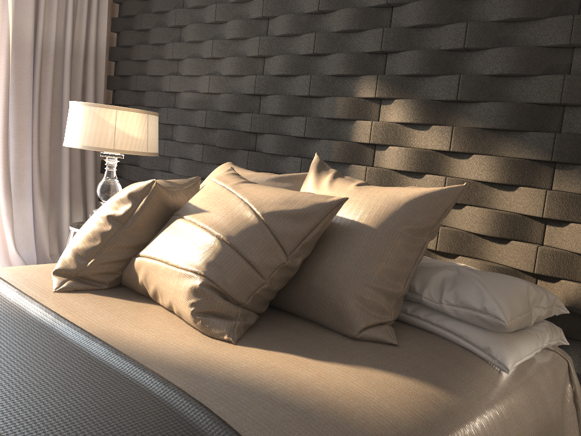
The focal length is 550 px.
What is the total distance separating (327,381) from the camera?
49.1 inches

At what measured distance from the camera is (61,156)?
388 centimetres

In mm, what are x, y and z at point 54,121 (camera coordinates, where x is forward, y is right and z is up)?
(3929, -1601, 658)

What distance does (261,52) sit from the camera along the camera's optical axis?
287 centimetres

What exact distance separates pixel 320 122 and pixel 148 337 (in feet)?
4.86

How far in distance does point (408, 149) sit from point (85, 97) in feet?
8.84

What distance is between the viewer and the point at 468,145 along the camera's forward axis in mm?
2049

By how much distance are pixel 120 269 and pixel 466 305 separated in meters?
1.09

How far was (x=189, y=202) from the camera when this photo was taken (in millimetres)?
1759

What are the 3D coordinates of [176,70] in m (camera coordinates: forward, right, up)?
(3.49, -0.70, 0.92)

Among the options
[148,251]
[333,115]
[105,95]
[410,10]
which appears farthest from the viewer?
[105,95]

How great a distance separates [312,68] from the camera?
267cm

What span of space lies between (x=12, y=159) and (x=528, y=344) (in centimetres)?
333

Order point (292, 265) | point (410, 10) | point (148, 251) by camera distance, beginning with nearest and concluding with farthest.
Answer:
point (292, 265) → point (148, 251) → point (410, 10)

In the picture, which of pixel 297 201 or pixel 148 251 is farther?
pixel 148 251

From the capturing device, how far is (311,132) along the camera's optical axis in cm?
263

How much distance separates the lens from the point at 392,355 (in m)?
1.44

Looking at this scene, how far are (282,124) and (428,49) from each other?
0.89 metres

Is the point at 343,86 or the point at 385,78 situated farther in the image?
the point at 343,86

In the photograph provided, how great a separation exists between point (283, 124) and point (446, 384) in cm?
178

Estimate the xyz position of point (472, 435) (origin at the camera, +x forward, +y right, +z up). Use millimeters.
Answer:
(1208, 412, -492)

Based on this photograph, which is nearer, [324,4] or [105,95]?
[324,4]

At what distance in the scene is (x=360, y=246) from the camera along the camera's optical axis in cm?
158
